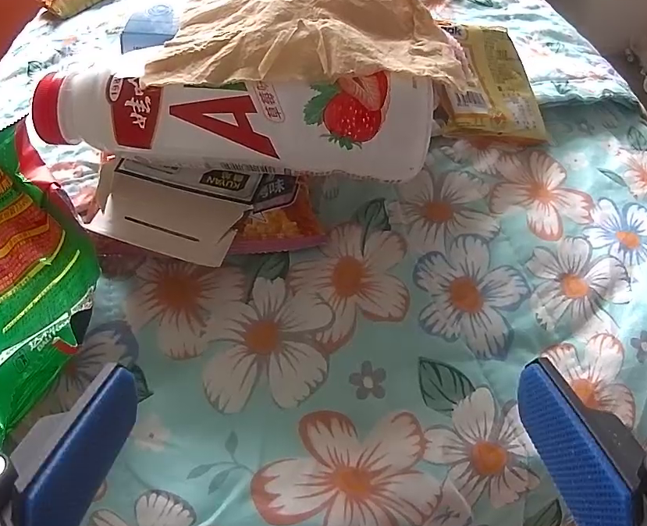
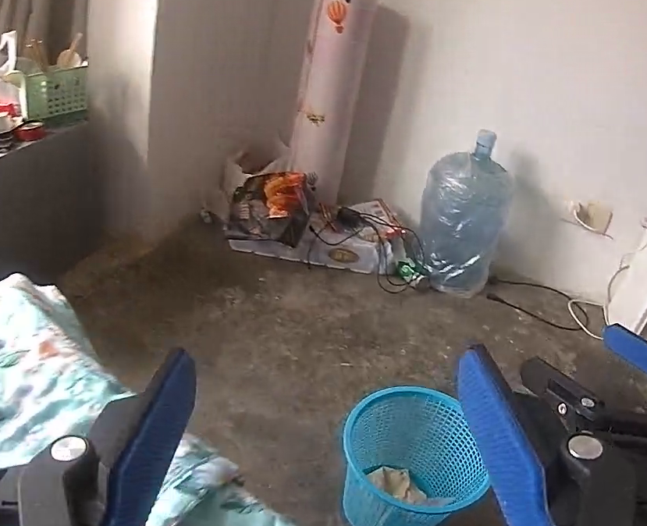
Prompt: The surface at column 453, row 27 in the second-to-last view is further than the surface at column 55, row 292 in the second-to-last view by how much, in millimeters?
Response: Taking the surface at column 55, row 292 in the second-to-last view as the reference, the surface at column 453, row 27 in the second-to-last view is farther away by 65mm.

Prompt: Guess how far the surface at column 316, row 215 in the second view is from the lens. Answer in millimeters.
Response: The distance between the lens and the surface at column 316, row 215 in the second view is 1504mm.

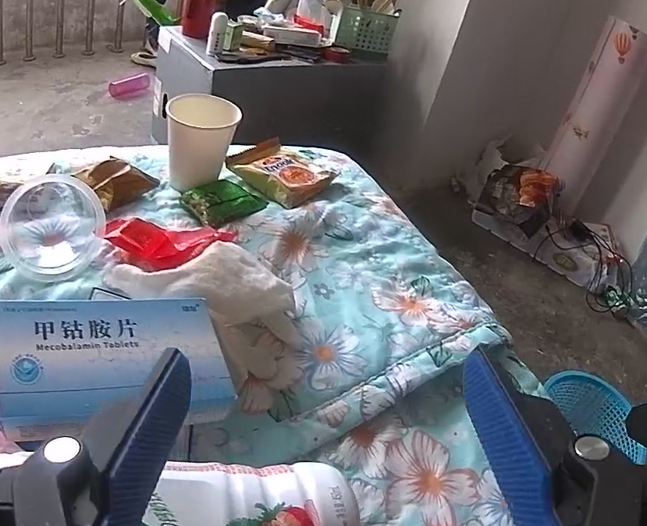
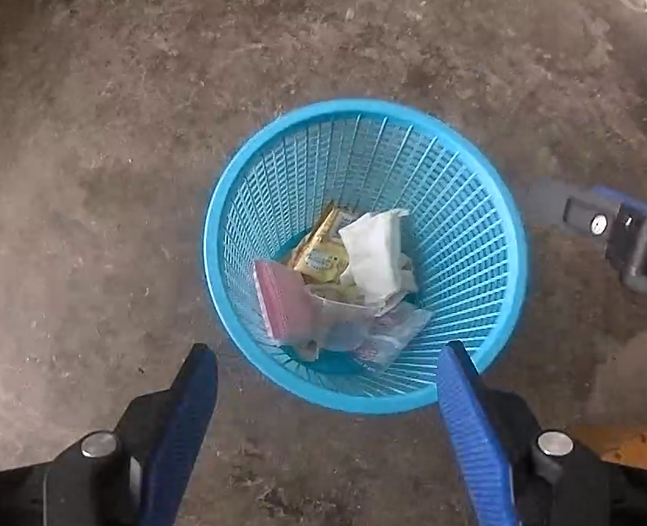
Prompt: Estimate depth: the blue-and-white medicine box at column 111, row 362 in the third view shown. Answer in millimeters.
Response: The camera is separated from the blue-and-white medicine box at column 111, row 362 in the third view shown by 232mm.

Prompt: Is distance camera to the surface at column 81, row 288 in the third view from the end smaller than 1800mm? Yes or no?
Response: yes

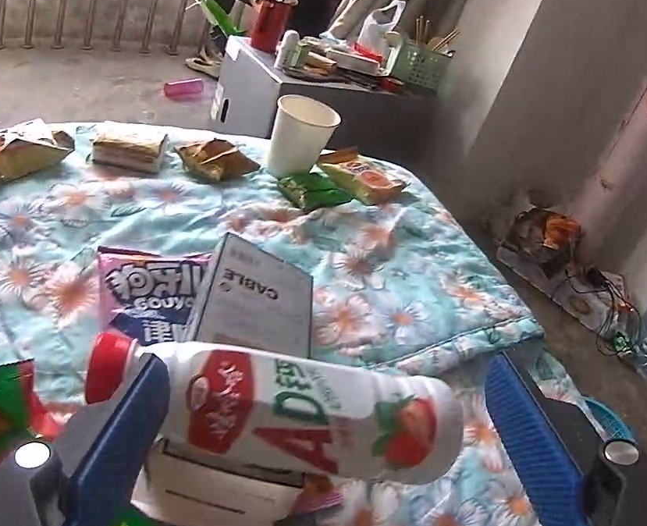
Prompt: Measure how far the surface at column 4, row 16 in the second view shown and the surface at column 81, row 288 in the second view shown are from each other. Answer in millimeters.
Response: Taking depth into account, the surface at column 4, row 16 in the second view shown and the surface at column 81, row 288 in the second view shown are 793mm apart.

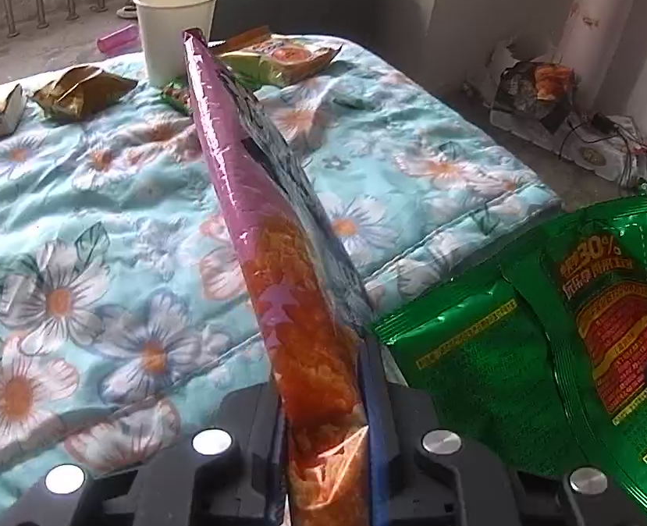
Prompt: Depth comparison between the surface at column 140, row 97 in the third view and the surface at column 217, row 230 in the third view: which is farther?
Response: For the surface at column 140, row 97 in the third view versus the surface at column 217, row 230 in the third view, the deeper object is the surface at column 140, row 97 in the third view.

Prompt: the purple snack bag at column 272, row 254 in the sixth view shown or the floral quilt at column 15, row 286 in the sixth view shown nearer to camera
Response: Of the purple snack bag at column 272, row 254 in the sixth view shown and the floral quilt at column 15, row 286 in the sixth view shown, the camera is closer to the purple snack bag.

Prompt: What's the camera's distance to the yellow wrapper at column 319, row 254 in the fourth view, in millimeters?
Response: From the lens, the yellow wrapper at column 319, row 254 in the fourth view is about 539mm away.

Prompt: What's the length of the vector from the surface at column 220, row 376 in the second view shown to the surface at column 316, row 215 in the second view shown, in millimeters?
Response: In the real scene, the surface at column 220, row 376 in the second view shown and the surface at column 316, row 215 in the second view shown are separated by 648mm, point to point.

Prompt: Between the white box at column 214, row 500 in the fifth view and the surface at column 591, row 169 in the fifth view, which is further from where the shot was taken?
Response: Of the pair the surface at column 591, row 169 in the fifth view and the white box at column 214, row 500 in the fifth view, the one farther out is the surface at column 591, row 169 in the fifth view.

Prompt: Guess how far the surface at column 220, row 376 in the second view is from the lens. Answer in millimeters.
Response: The surface at column 220, row 376 in the second view lies at roughly 1046mm from the camera.

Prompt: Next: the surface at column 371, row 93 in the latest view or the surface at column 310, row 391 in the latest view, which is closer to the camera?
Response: In the comparison between the surface at column 371, row 93 in the latest view and the surface at column 310, row 391 in the latest view, the closer to the camera is the surface at column 310, row 391 in the latest view.

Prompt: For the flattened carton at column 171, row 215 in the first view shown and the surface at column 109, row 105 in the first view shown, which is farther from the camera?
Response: Between the flattened carton at column 171, row 215 in the first view shown and the surface at column 109, row 105 in the first view shown, the more distant from the lens is the flattened carton at column 171, row 215 in the first view shown.

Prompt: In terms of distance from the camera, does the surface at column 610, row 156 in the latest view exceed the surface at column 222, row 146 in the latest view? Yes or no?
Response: yes

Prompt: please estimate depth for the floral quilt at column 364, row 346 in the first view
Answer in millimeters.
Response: Along the camera's viewing axis, the floral quilt at column 364, row 346 in the first view is 231mm out.

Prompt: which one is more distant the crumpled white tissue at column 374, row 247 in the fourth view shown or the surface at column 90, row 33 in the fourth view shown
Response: Of the crumpled white tissue at column 374, row 247 in the fourth view shown and the surface at column 90, row 33 in the fourth view shown, the one sitting further away is the surface at column 90, row 33 in the fourth view shown.

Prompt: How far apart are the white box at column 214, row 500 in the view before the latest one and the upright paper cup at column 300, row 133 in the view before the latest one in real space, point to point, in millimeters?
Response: In the real scene, the white box at column 214, row 500 in the view before the latest one and the upright paper cup at column 300, row 133 in the view before the latest one are separated by 381mm, point to point.

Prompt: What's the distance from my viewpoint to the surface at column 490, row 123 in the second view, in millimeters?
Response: The camera sees the surface at column 490, row 123 in the second view at a depth of 1436mm.

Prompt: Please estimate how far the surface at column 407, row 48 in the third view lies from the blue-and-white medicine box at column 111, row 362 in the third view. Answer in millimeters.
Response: distance from the surface at column 407, row 48 in the third view to the blue-and-white medicine box at column 111, row 362 in the third view is roughly 1405mm

